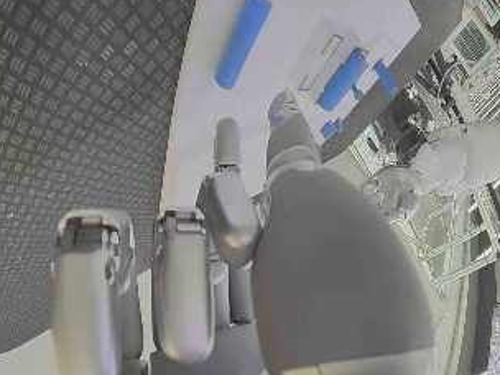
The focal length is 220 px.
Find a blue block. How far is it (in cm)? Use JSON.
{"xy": [342, 76], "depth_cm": 20.2}
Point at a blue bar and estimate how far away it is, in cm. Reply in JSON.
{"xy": [244, 37], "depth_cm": 11.0}
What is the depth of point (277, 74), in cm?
18.1
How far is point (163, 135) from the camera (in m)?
0.160
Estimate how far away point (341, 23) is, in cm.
17.0
